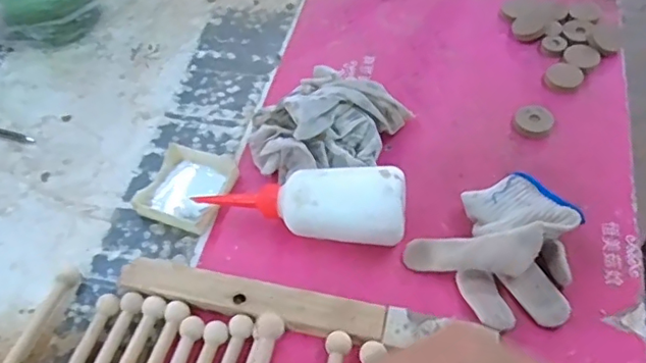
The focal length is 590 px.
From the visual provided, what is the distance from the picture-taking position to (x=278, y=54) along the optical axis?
0.655 metres

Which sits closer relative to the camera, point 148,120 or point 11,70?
point 148,120

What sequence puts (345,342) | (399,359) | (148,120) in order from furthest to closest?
(148,120) > (345,342) > (399,359)

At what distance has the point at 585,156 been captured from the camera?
536mm

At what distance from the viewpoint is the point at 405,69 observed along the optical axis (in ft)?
2.039

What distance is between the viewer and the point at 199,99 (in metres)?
0.621

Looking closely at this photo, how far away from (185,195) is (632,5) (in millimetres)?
1604

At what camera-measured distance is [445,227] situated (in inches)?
19.90

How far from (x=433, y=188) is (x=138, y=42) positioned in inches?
15.07

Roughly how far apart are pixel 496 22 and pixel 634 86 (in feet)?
3.839

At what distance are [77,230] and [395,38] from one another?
38.6 centimetres

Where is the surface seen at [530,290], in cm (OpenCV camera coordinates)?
(15.8, 8.3, 45.2)

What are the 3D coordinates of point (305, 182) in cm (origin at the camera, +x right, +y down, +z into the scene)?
(-1.4, 0.0, 47.8)

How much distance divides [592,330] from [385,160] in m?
0.221

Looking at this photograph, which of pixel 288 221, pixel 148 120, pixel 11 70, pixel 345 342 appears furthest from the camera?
pixel 11 70

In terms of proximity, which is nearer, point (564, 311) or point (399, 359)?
point (399, 359)

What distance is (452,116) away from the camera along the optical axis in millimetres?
579

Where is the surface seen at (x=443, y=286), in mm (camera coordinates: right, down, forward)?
(95, 82, 467)

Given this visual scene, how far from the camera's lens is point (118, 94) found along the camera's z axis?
63.1 cm

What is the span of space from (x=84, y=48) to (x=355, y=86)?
343mm

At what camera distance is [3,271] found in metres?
0.506

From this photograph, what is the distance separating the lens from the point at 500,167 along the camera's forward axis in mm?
535

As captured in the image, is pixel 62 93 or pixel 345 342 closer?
pixel 345 342
